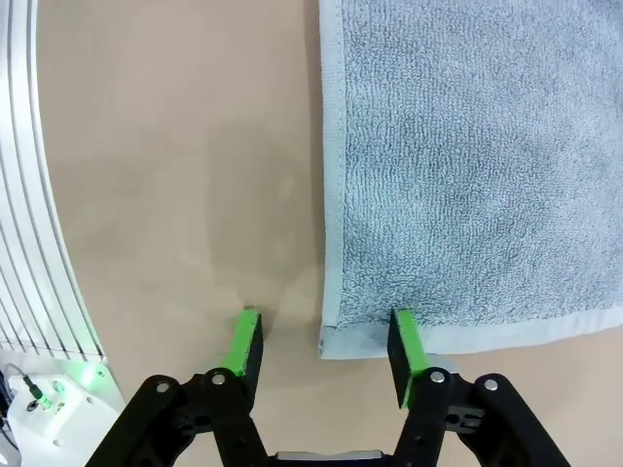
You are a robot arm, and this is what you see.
Find the depth of the surface at (555,427). Use inches. No need to be exact. Answer in JSON.
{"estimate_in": 8}
Less than 10 inches from the camera: is that where the surface at (306,447) is? Answer in JSON.
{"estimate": true}
Give me the depth of the surface at (428,446). Use inches. No need to be exact. Answer in JSON.
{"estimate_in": 3}
please estimate depth for the surface at (44,319)
Use inches. No need to be exact. Answer in JSON.
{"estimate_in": 13}
2 inches — is the surface at (256,356) closer than that to the camera? Answer in JSON.
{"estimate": false}
Please determine whether the surface at (117,301) is closer to the camera than the surface at (49,187). Answer in JSON.
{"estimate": true}
